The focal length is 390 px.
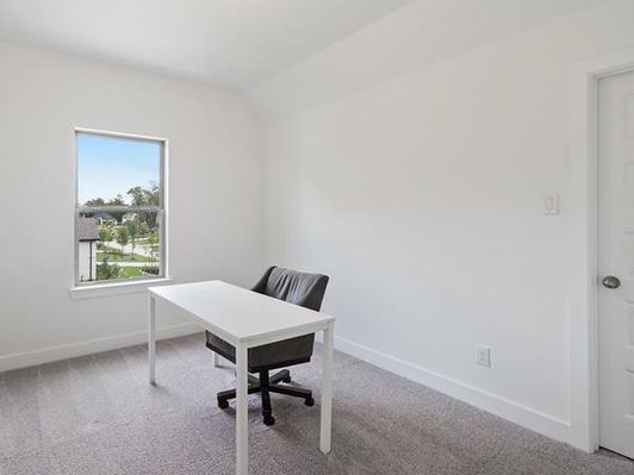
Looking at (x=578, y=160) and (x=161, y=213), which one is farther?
(x=161, y=213)

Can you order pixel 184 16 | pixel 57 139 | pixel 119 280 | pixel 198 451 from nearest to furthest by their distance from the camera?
1. pixel 198 451
2. pixel 184 16
3. pixel 57 139
4. pixel 119 280

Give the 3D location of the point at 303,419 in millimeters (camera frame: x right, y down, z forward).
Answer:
(-122, 1136, 2554)

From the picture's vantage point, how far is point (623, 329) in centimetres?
239

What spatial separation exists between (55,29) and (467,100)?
3063mm

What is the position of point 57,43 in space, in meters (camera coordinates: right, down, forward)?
(-2.14, -1.59, 2.81)

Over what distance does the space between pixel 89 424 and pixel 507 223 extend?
2.92 m

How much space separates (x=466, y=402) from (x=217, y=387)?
1.75 metres

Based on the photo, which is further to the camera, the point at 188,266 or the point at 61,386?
the point at 188,266

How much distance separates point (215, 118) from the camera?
13.5 feet

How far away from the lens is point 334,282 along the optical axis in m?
3.89

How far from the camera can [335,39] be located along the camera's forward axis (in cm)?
306

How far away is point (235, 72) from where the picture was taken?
3.67m

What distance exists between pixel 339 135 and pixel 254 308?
81.1 inches

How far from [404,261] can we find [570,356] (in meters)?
1.19

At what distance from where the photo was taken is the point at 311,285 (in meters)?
2.68

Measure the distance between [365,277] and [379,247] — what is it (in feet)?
1.07

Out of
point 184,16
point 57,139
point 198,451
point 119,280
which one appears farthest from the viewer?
point 119,280

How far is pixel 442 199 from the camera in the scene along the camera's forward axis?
3.04 m

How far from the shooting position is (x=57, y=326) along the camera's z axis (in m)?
3.17

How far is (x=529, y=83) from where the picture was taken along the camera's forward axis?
2.56m

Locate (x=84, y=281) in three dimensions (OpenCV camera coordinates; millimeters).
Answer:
(-2190, 406, 3377)

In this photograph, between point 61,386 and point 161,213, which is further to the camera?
point 161,213
